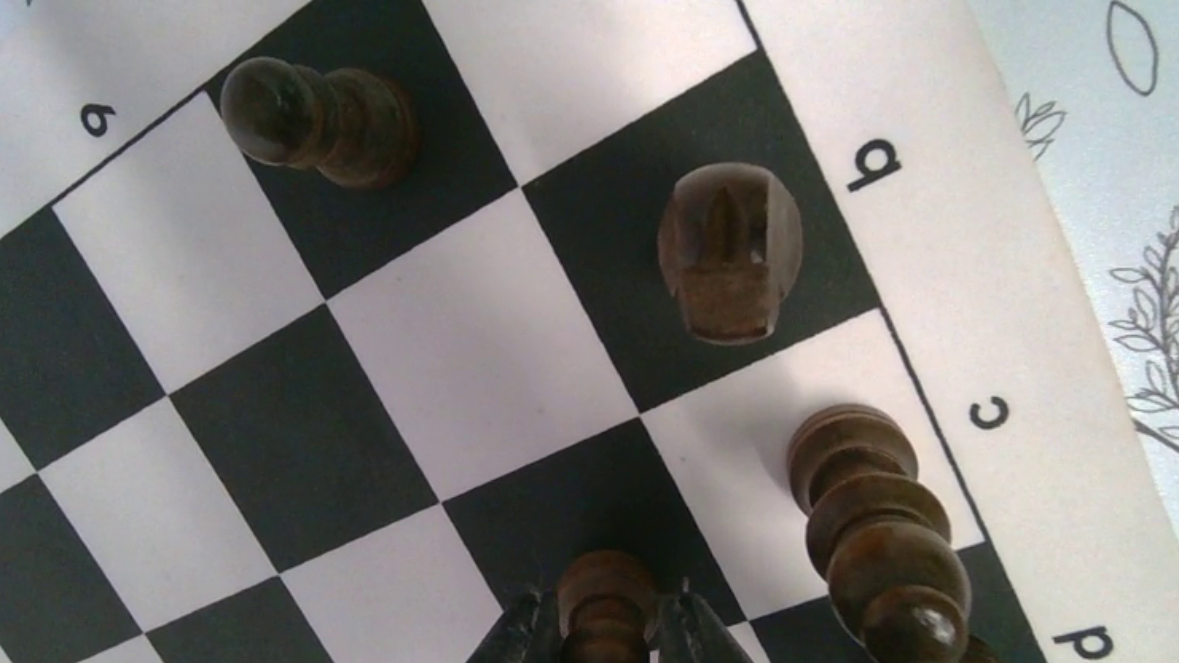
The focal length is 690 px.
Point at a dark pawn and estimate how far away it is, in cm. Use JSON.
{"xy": [604, 654], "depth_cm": 8.6}
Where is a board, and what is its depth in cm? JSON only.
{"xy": [411, 341], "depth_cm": 10.7}
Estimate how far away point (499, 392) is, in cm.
10.6
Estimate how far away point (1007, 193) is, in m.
0.085
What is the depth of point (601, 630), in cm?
8.9
